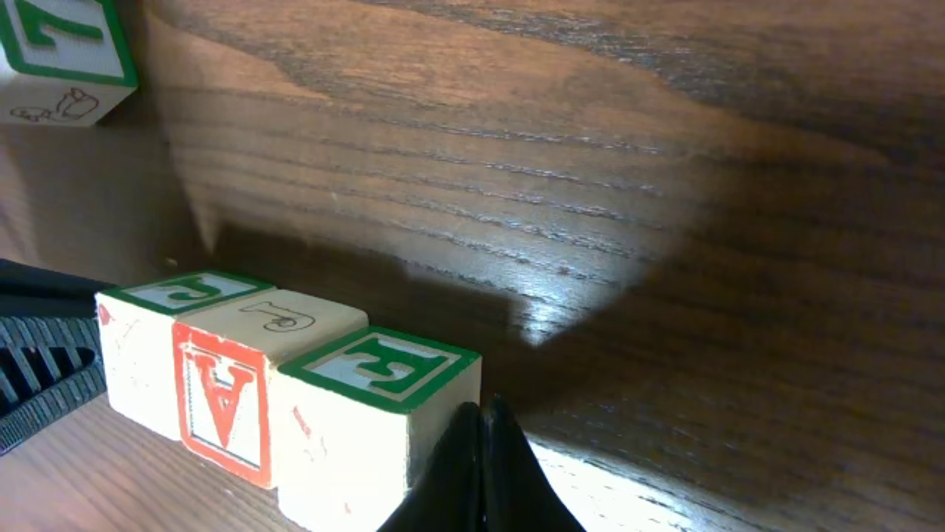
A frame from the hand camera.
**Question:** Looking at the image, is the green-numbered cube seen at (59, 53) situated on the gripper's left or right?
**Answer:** left

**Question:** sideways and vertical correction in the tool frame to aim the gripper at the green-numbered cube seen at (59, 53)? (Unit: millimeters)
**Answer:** left by 106 millimeters, up by 69 millimeters

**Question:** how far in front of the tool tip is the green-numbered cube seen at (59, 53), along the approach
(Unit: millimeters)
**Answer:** 61 millimeters

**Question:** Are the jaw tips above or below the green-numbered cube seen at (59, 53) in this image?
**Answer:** below

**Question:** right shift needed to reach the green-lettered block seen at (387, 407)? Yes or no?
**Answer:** no

